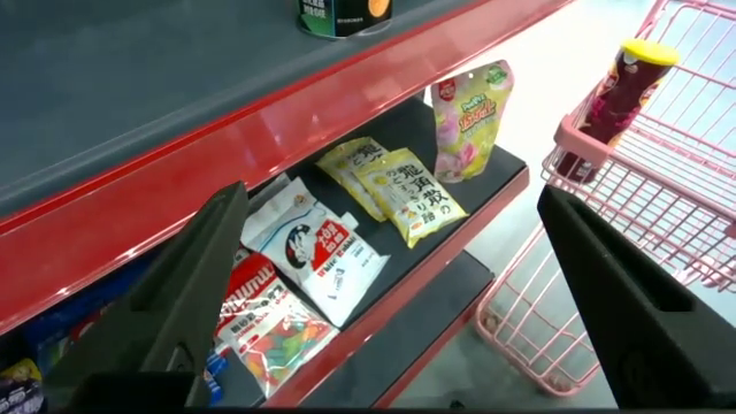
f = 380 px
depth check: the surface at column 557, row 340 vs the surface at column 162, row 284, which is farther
the surface at column 557, row 340
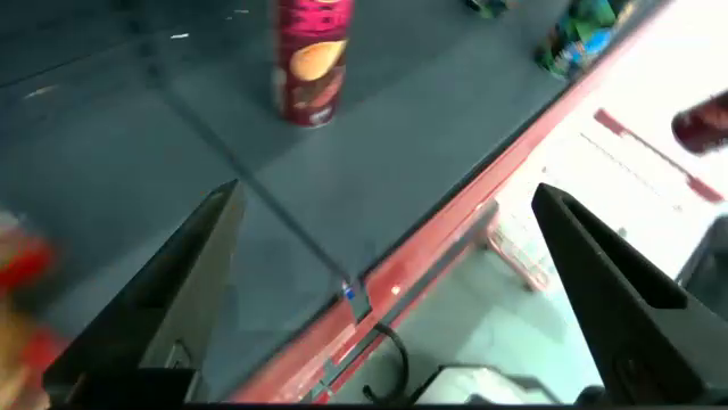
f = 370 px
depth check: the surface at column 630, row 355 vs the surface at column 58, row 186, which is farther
the surface at column 58, row 186
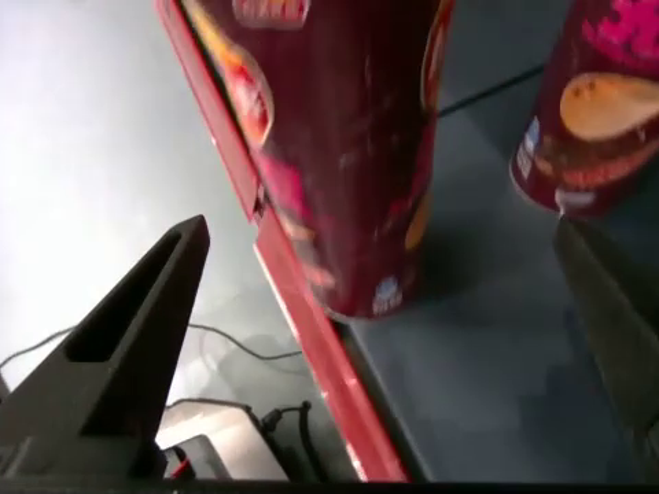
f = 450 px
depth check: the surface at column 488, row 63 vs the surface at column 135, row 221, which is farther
the surface at column 135, row 221
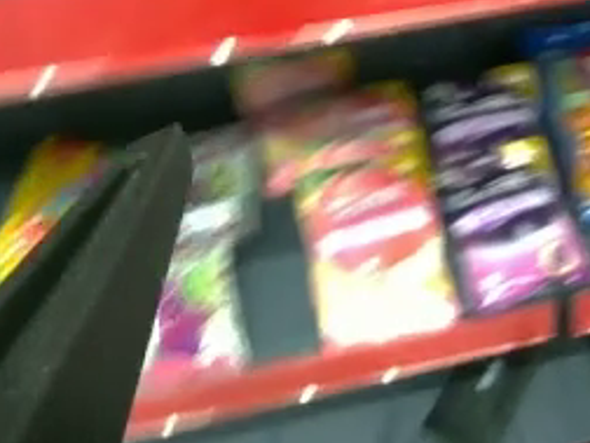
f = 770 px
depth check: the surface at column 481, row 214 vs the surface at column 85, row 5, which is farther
the surface at column 481, row 214
